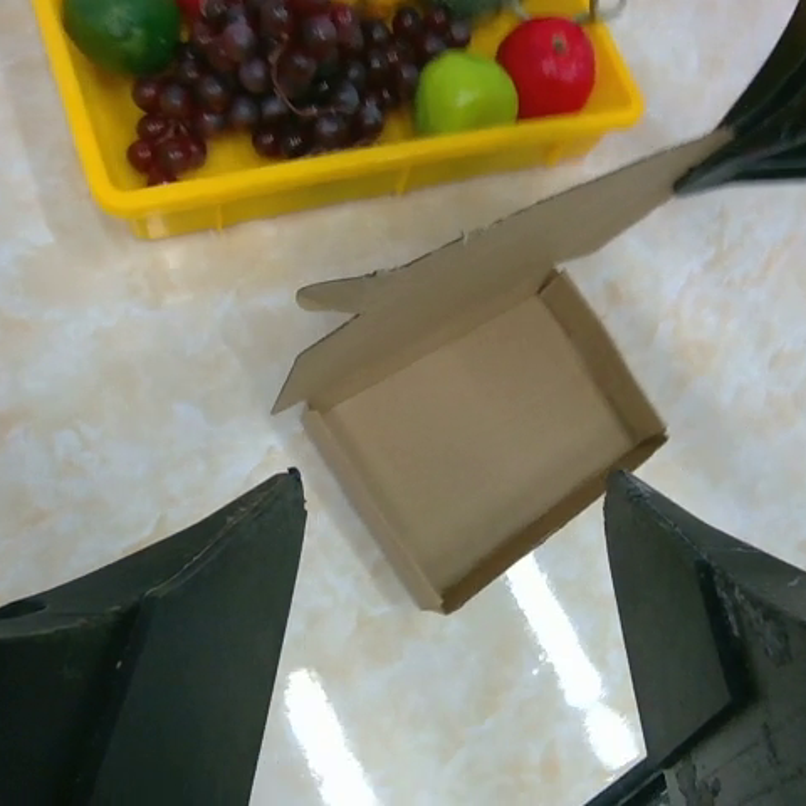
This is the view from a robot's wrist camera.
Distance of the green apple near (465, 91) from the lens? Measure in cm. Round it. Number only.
42
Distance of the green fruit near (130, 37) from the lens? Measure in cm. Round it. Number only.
37
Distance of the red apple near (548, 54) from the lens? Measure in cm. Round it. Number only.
45
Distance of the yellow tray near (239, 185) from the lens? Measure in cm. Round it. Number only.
36
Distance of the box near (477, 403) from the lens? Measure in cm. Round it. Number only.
44
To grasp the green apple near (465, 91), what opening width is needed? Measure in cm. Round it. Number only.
7
